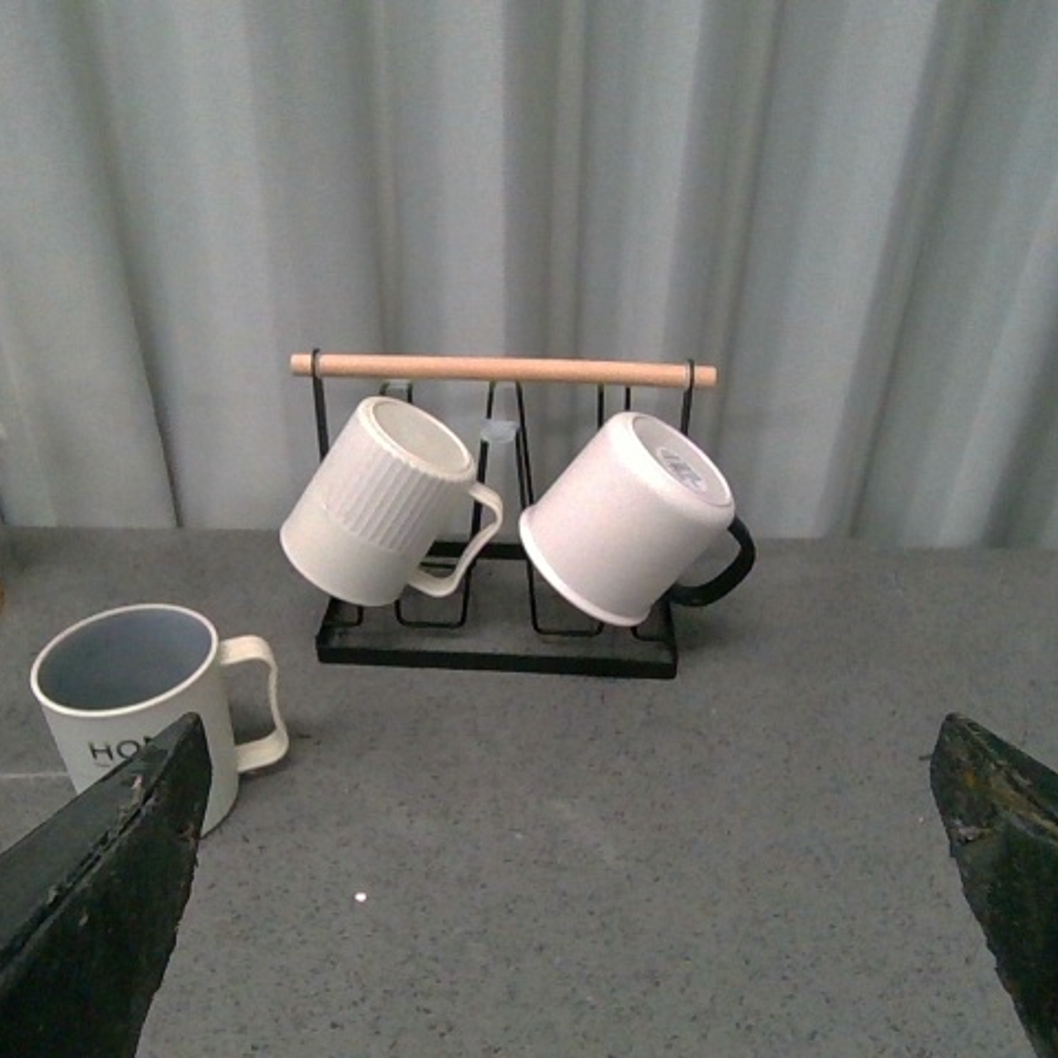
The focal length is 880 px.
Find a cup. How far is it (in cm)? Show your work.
Location: (124, 671)
Opposite edges: (34, 668), (285, 751)
Apparent span = sqrt((285 - 34)^2 + (751 - 668)^2) = 264 px
True span ≈ 13.2 cm
Depth = focal length * true span / apparent span = 880 * 13.2 / 264 = 44.0 cm
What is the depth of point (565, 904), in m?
0.40
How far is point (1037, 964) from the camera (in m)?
0.08
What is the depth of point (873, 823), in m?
0.44
